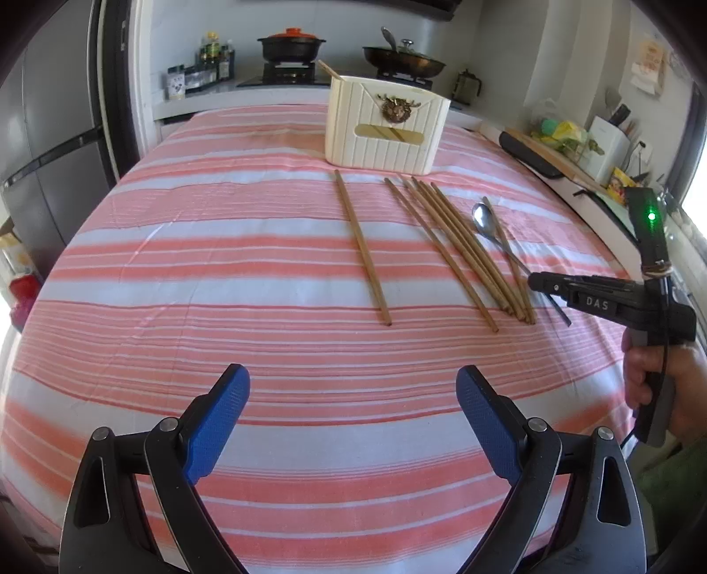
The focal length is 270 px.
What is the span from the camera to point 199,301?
0.179 m

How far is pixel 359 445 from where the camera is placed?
0.131m

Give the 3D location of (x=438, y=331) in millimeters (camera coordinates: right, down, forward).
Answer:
(64, 29, 191)

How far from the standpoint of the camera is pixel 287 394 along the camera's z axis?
14.7 cm

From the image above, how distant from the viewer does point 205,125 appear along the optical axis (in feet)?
1.523

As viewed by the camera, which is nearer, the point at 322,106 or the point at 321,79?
the point at 322,106

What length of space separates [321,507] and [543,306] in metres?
0.260

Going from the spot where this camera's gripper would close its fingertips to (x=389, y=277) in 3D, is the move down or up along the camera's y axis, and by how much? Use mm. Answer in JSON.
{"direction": "up", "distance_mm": 47}

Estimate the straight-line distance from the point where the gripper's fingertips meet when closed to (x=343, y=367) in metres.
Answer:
0.035

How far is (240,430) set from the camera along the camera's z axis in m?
0.126

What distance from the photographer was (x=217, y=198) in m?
0.269

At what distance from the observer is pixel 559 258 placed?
0.969 feet

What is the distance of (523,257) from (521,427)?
0.906 ft

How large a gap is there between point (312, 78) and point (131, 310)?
3.182 feet

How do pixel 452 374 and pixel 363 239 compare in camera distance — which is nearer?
pixel 452 374

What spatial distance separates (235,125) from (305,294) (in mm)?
485

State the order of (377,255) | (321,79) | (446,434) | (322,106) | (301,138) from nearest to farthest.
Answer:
1. (446,434)
2. (377,255)
3. (301,138)
4. (322,106)
5. (321,79)

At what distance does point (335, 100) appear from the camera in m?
0.295

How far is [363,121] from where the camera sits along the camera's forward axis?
1.006ft

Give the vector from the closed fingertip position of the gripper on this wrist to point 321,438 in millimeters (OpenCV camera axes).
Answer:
(-16, 44, 1)

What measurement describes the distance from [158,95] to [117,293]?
785 millimetres

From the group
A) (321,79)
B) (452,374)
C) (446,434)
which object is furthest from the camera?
(321,79)

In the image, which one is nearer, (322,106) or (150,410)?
(150,410)

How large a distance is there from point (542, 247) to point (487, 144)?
0.542m

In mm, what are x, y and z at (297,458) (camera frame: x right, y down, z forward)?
(-28, 87, 122)

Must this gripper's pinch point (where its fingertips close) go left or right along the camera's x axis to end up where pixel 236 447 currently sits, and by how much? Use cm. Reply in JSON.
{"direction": "left", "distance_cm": 6.1}

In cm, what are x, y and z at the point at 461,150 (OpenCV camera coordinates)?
(24.5, -31.7, 51.4)
